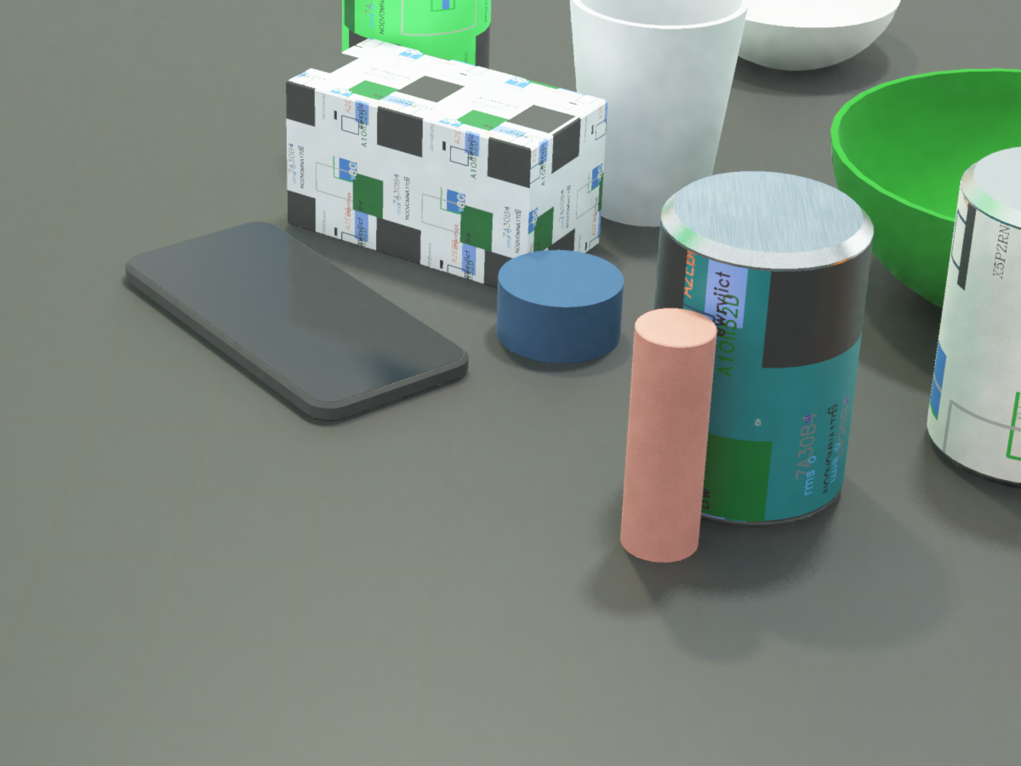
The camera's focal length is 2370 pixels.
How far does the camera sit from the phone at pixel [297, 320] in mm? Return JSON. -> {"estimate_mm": 957}
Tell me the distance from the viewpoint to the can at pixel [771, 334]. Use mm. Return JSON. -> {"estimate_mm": 806}
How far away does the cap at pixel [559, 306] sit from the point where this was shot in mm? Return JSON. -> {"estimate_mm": 937}
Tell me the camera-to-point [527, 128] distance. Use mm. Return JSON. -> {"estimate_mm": 982}
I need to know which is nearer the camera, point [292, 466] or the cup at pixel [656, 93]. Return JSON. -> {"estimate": "point [292, 466]"}
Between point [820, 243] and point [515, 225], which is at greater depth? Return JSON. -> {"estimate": "point [515, 225]"}
